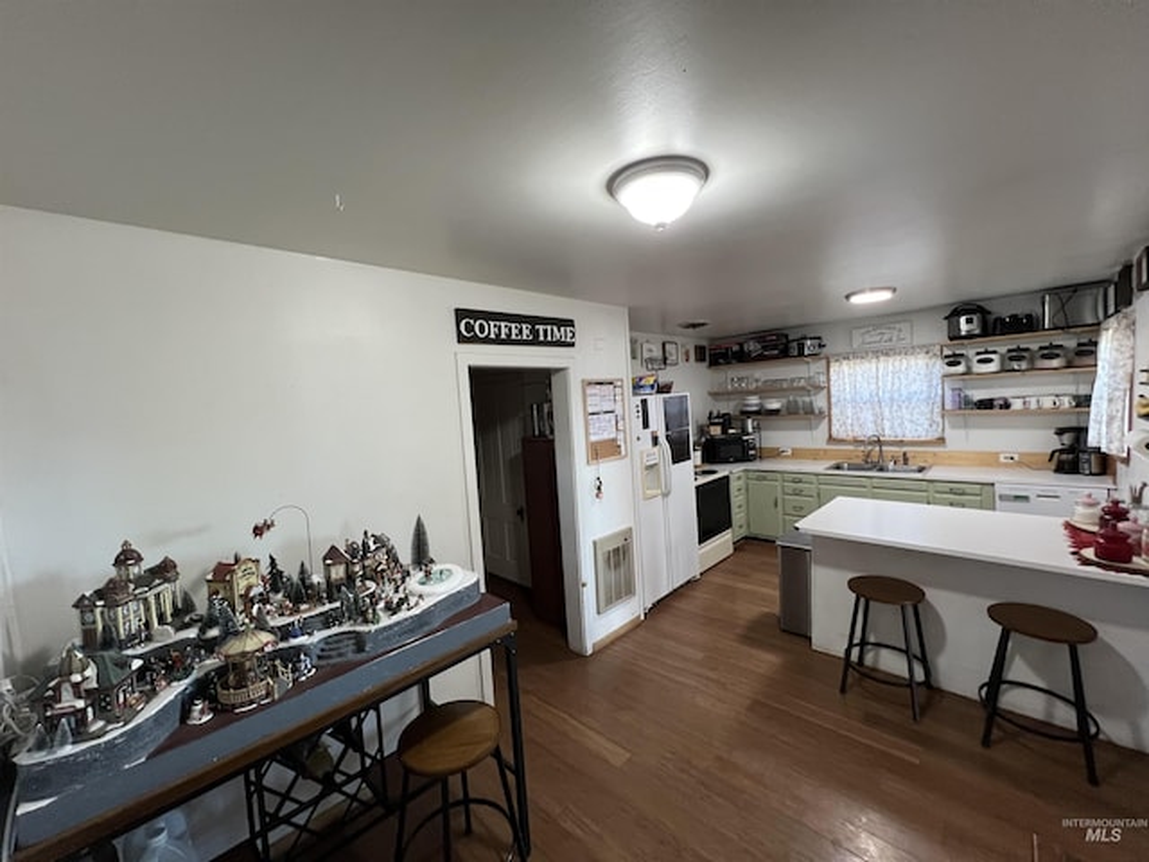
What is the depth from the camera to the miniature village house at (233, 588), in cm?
149.0
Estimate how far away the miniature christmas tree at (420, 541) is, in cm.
189.0
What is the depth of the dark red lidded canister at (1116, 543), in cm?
202.3
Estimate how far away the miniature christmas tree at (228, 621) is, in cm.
139.5
